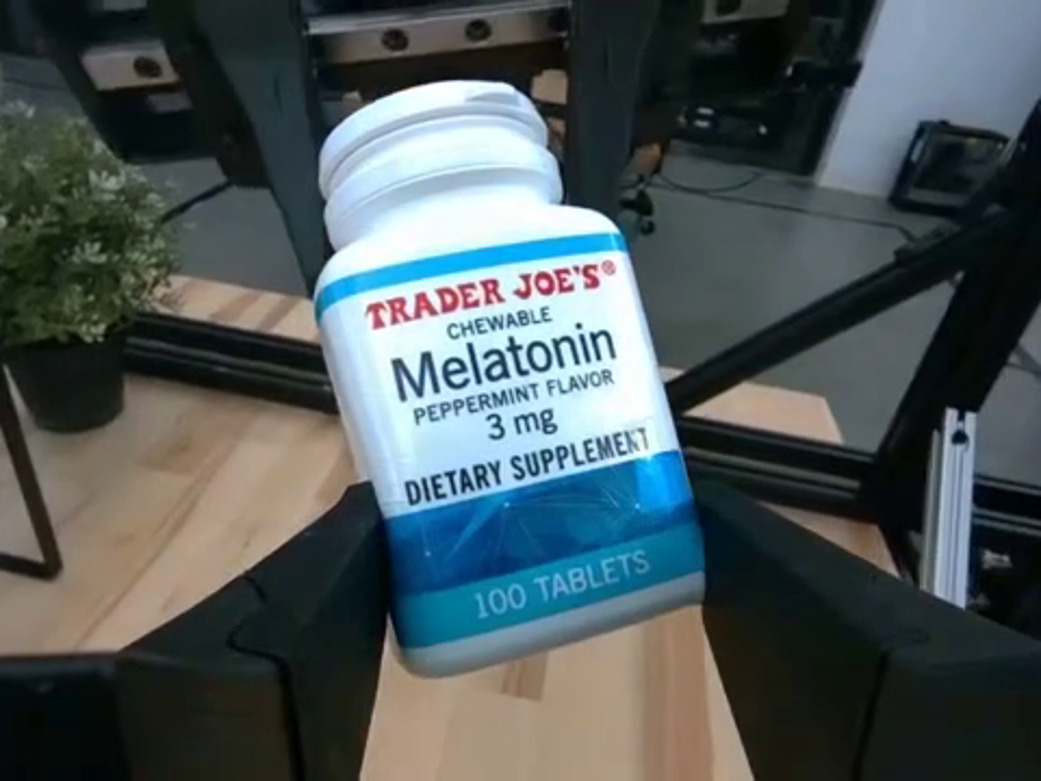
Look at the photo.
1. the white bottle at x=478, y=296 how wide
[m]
Roughly 0.046 meters.
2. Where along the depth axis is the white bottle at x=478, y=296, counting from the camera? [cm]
The white bottle at x=478, y=296 sits about 9.9 centimeters away.
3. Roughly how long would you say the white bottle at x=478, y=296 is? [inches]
Approximately 3.3 inches.
